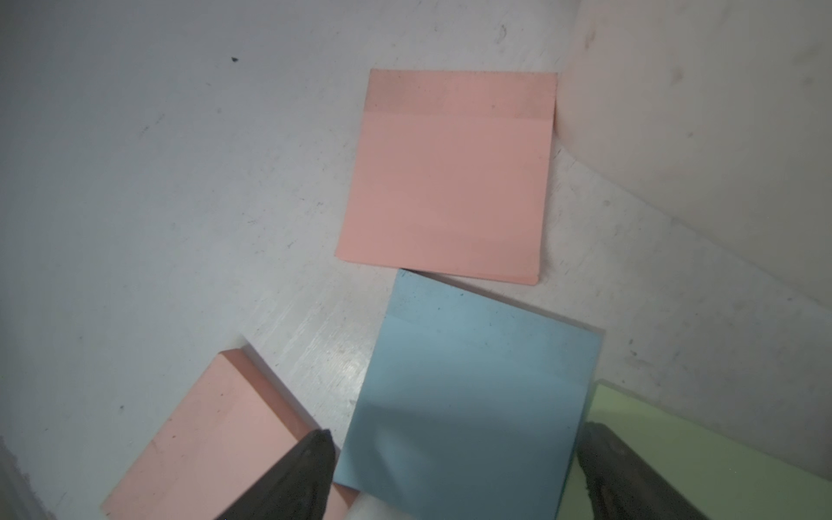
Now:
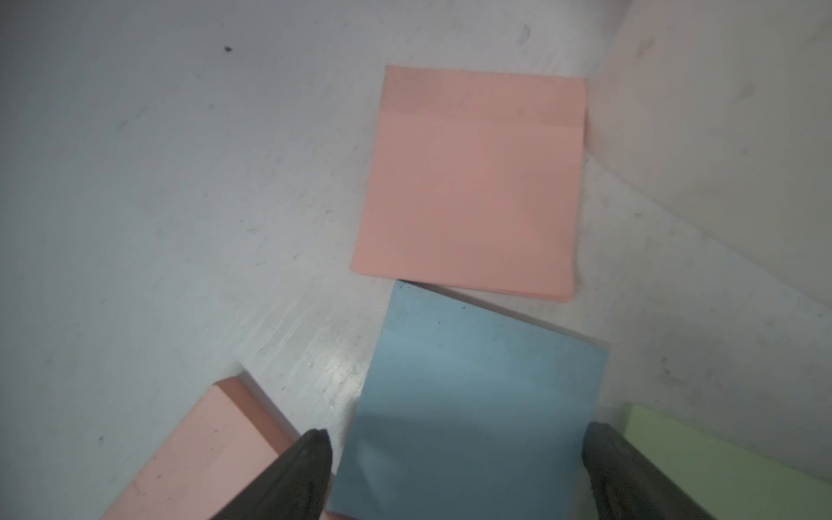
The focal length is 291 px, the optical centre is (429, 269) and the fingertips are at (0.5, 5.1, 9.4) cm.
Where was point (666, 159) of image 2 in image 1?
[625, 146]
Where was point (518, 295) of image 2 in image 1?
[491, 279]
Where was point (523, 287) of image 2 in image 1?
[493, 271]
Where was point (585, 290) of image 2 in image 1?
[555, 274]
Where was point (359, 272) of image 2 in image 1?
[344, 259]
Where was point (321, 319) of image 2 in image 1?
[311, 302]
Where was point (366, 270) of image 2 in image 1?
[351, 257]
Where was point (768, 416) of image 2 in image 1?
[735, 398]
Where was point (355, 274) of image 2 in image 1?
[341, 261]
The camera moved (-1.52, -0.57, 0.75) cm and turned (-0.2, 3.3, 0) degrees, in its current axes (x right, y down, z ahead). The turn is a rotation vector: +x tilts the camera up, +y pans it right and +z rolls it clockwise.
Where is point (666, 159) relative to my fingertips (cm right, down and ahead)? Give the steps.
In image 1: (625, 146)
Lens distortion: small
Without the rotation = (625, 146) rotated by (0.2, -3.3, 0) degrees = (602, 149)
Disparity in x = 602 − 666 = -64 px
Pixels from centre = 602 − 429 = 173 px
Depth = (focal length × move right − pixels from centre × move ahead) / disparity = (291 × (-1.52) − 173 × 0.75) / (-64) = (-442.32 − 129.75) / (-64) = -572.07 / (-64) = 8.9 cm
Right of the camera ≈ 7.3 cm
Down from the camera ≈ -3.2 cm
Offset = (right, down, depth) − fingertips = (7.3, -3.2, 8.9) − (0.5, 5.1, 9.4) = (6.8, -8.3, -0.5) cm
Between the fingers? no
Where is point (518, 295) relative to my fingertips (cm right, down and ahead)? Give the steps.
In image 1: (491, 279)
Lens distortion: small
Without the rotation = (491, 279) rotated by (0.2, -3.3, 0) degrees = (474, 278)
Disparity in x = 474 − 518 = -44 px
Pixels from centre = 474 − 429 = 45 px
Depth = (focal length × move right − pixels from centre × move ahead) / disparity = (291 × (-1.52) − 45 × 0.75) / (-44) = (-442.32 − 33.75) / (-44) = -476.07 / (-44) = 10.8 cm
Right of the camera = (x − centre x) × depth / focal length = (518 − 429) × 10.8 / 291 = 3.3 cm
Down from the camera = (y − centre y) × depth / focal length = (295 − 269) × 10.8 / 291 = 1.0 cm
Offset = (right, down, depth) − fingertips = (3.3, 1.0, 10.8) − (0.5, 5.1, 9.4) = (2.8, -4.1, 1.4) cm
Between the fingers? no
